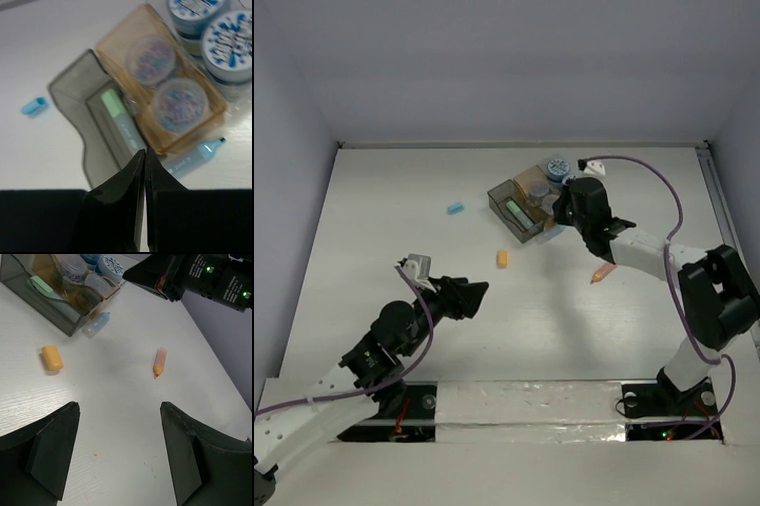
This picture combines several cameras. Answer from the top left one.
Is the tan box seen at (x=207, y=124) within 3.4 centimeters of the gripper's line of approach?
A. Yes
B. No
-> B. No
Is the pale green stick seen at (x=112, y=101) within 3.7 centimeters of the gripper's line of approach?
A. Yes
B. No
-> B. No
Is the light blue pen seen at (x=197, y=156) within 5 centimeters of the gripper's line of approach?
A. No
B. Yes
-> A. No
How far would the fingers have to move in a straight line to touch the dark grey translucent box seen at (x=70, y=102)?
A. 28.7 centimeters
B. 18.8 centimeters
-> B. 18.8 centimeters
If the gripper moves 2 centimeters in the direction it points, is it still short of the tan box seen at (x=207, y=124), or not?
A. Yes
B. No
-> A. Yes
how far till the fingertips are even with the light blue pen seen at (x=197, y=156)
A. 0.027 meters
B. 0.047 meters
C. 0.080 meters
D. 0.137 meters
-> B. 0.047 meters
